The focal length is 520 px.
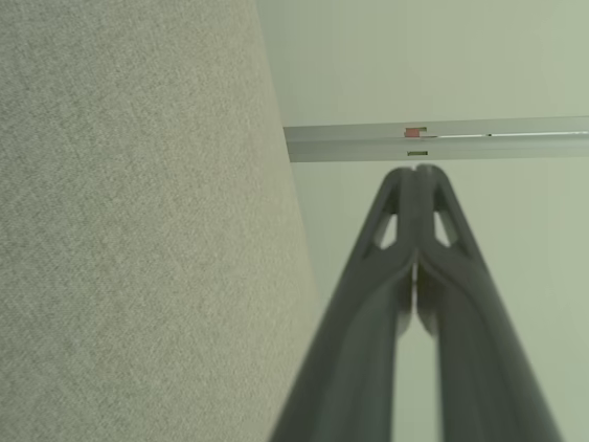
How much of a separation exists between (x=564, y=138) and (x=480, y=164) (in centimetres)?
13.9

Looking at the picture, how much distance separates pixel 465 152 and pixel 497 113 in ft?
0.271

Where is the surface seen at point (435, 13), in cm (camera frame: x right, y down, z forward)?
(19.7, -29.5, 67.5)

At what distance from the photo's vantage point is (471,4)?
0.654 metres

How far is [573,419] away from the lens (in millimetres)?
1094

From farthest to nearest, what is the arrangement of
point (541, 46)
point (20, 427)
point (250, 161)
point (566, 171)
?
point (566, 171)
point (541, 46)
point (250, 161)
point (20, 427)

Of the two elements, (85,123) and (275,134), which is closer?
(85,123)

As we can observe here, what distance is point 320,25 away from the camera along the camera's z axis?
0.734 meters

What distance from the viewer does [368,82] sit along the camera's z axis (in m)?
0.768

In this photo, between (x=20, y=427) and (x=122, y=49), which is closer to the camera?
(x=20, y=427)

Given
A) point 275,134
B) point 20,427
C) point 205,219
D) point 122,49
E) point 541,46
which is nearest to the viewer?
point 20,427

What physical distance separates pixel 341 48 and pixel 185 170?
0.508 metres

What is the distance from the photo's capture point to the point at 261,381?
1.425ft

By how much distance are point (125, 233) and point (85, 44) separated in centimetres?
8.8

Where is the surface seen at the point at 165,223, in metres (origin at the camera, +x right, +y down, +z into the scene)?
(-0.068, 0.000, 0.297)

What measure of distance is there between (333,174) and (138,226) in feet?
2.081

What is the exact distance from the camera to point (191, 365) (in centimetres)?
32.9

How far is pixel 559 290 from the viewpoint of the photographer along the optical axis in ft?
2.989

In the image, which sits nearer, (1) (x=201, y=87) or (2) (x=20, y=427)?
(2) (x=20, y=427)

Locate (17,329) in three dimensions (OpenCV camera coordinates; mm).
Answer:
(-101, 39, 216)

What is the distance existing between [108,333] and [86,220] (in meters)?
0.055

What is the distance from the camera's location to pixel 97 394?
25.8cm

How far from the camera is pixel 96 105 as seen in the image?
24.1 centimetres
